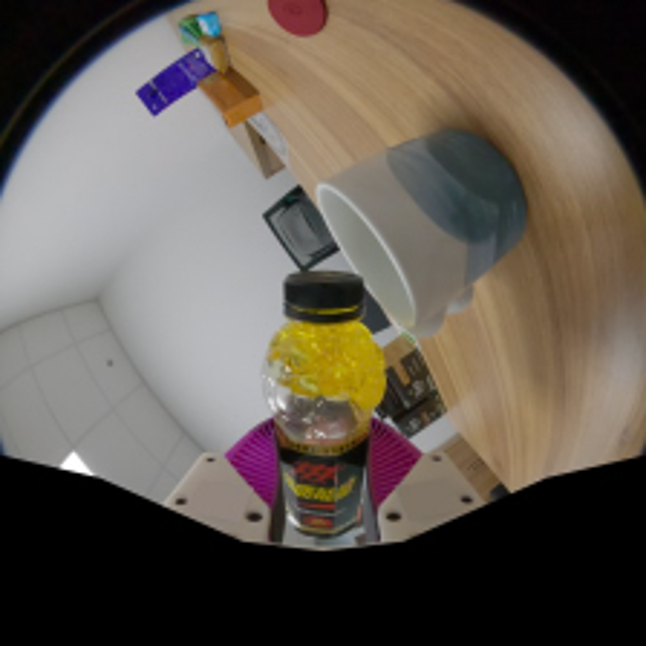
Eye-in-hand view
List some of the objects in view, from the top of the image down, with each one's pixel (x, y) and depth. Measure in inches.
- white and grey mug: [419, 220], 3.2 in
- black cardboard box: [408, 379], 22.8 in
- black cardboard box: [425, 410], 24.5 in

